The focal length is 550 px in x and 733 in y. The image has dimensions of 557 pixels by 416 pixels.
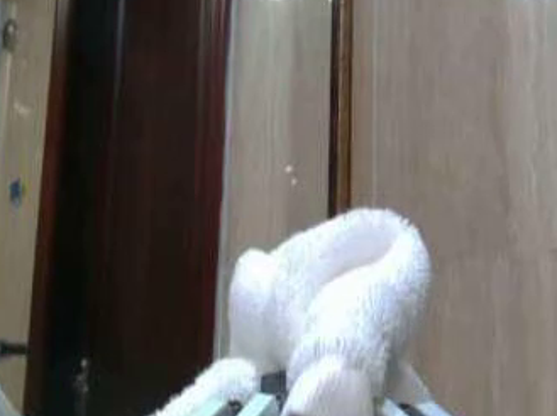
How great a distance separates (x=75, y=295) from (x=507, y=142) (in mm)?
1259

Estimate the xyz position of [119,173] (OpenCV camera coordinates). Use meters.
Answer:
(-0.454, -0.072, 1.566)

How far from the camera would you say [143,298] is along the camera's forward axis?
1.417m

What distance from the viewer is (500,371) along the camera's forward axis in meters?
0.729

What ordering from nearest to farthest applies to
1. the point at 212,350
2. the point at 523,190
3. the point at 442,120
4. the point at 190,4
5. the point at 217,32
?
the point at 523,190
the point at 442,120
the point at 212,350
the point at 217,32
the point at 190,4

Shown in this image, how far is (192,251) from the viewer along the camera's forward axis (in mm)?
1230

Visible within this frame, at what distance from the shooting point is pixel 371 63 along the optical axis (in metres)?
0.941

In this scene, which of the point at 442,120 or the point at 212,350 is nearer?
the point at 442,120

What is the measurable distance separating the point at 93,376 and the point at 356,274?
1.461 metres

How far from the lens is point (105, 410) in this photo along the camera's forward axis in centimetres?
147.3

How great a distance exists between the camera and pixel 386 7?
94.4 centimetres

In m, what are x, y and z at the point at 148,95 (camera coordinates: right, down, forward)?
(-0.361, -0.232, 1.522)

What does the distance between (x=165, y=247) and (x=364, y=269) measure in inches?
47.54

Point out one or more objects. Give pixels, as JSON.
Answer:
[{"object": "towel", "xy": [325, 293]}]

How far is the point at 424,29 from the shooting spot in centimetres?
88.6

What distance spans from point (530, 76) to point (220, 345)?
0.661 metres

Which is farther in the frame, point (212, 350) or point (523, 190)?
point (212, 350)

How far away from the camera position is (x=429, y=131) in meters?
0.854
